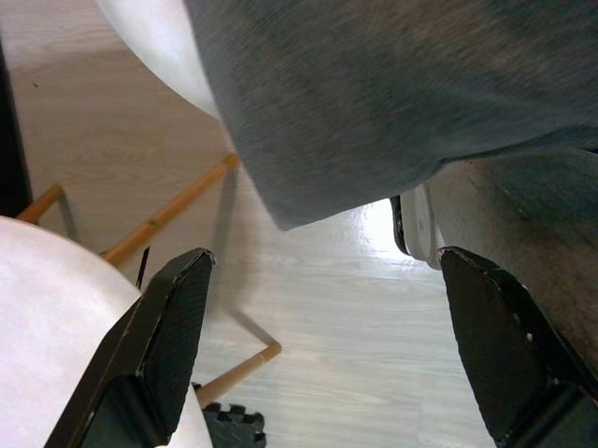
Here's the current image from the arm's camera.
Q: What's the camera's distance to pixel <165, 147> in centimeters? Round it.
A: about 72 centimetres
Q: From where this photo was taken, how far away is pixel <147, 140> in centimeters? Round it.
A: about 73 centimetres
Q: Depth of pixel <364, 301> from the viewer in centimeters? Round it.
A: about 69 centimetres
